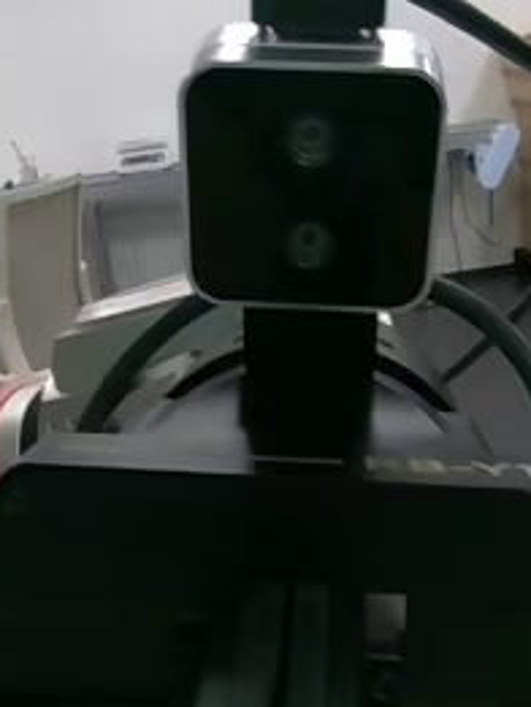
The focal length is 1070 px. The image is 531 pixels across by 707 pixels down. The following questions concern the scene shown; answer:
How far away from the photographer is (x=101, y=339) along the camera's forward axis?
35.2cm

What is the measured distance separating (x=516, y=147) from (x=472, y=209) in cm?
37.5

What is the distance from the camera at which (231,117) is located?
0.170 m

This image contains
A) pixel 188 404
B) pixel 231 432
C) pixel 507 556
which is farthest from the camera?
pixel 188 404

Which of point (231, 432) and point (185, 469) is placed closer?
point (185, 469)

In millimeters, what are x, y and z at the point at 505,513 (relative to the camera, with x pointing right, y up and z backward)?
(37, -25, -163)

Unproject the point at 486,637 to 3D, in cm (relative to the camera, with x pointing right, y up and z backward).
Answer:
(3.5, -4.6, -16.6)

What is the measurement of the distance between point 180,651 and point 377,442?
5.0 cm

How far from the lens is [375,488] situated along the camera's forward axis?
0.536 ft

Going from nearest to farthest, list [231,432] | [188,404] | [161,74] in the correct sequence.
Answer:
[231,432] → [188,404] → [161,74]

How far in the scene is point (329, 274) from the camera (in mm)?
180

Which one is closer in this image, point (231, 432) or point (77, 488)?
point (77, 488)

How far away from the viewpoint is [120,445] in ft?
0.590

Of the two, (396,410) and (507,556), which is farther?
(396,410)

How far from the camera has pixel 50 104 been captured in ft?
15.289

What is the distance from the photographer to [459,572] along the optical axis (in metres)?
0.165

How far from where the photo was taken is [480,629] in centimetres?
16.6

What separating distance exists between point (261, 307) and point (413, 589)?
6.2 centimetres

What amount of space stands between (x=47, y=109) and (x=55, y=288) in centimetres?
167.0

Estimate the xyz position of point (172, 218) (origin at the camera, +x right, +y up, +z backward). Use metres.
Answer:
(-0.385, 0.554, -4.521)

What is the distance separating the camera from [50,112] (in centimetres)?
466.3

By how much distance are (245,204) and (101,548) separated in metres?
0.060

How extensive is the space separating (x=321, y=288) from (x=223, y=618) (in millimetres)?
57
